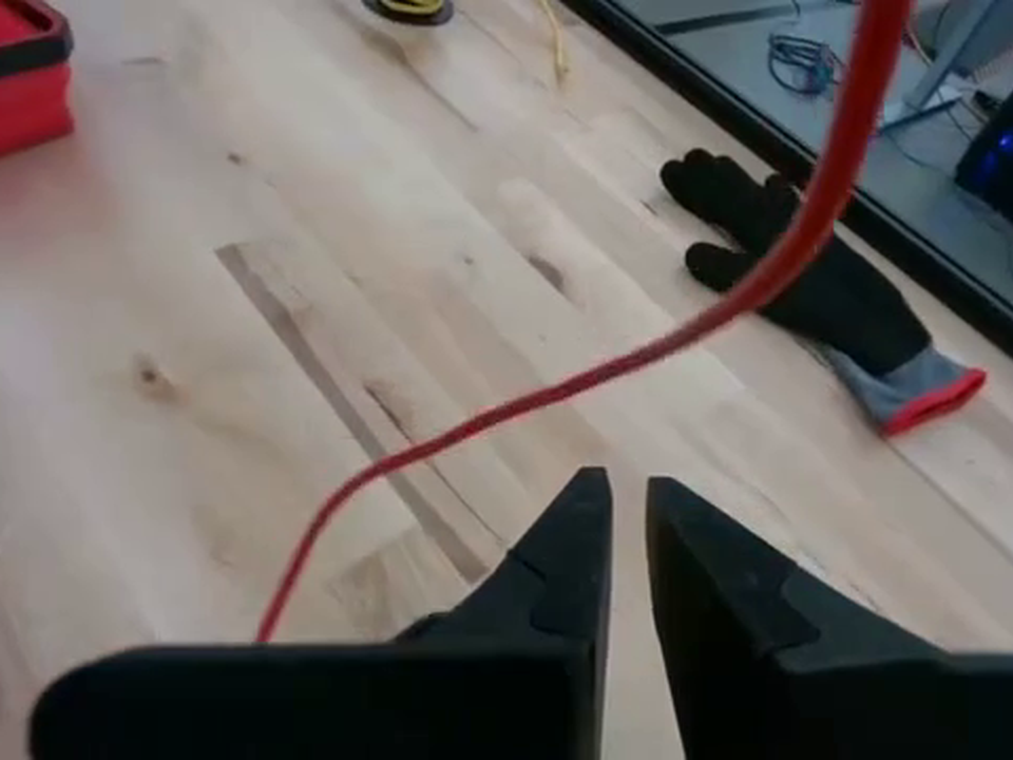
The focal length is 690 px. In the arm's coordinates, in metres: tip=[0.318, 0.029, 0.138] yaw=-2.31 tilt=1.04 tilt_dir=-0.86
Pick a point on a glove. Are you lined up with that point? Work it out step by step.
Glove: at (843, 307)
Going straight down, the gripper lands at: (513, 716)
Gap right in the image ≈ 0.174 m
Gap up in the image ≈ 0.214 m
Image right, in the arm's axes = (cos(yaw), sin(yaw)) = (cos(-2.31), sin(-2.31)) = (-0.674, -0.739)
Image up, in the arm's axes = (-sin(yaw), cos(yaw)) = (0.739, -0.674)
Move = gap right * image right + gap up * image up = 0.174 * (-0.674, -0.739) + 0.214 * (0.739, -0.674) = (0.041, -0.273) m
Goal = tip + move = (0.318, 0.029) + (0.041, -0.273) = (0.359, -0.244) m
Length of the move = sqrt(0.041^2 + (-0.273)^2) = 0.276 m
Lined up (within 0.02 m)? 0.276 >= 0.02, so no
